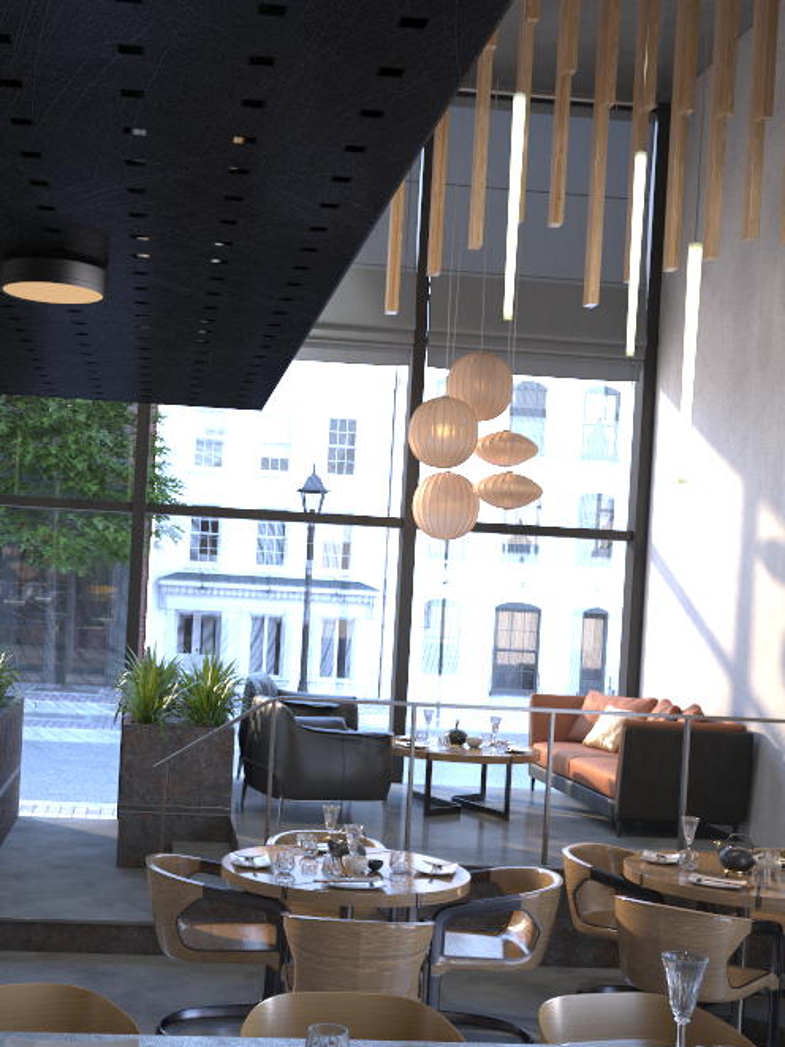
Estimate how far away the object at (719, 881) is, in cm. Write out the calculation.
Opposite edges: (683, 876), (748, 886)
True size ~ 28.9 cm
Size in pixels = sqrt((748 - 683)**2 + (886 - 876)**2) = 66 px
Focal length ~ 1400 px
Distance from the camera = focal length * true size / size in pixels = 1400 * 28.9 / 66 = 613.0 cm
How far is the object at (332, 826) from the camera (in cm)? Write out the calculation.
Opposite edges: (332, 802), (332, 856)
True size ~ 24.4 cm
Size in pixels = 856 - 802 = 54 px
Distance from the camera = focal length * true size / size in pixels = 1400 * 24.4 / 54 = 632.6 cm
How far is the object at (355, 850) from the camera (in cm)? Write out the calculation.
Opposite edges: (350, 823), (355, 876)
True size ~ 22.6 cm
Size in pixels = sqrt((355 - 350)**2 + (876 - 823)**2) = 53 px
Distance from the camera = focal length * true size / size in pixels = 1400 * 22.6 / 53 = 597.0 cm
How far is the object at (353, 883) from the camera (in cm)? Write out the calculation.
Opposite edges: (322, 883), (384, 883)
True size ~ 25.7 cm
Size in pixels = 384 - 322 = 62 px
Distance from the camera = focal length * true size / size in pixels = 1400 * 25.7 / 62 = 580.3 cm
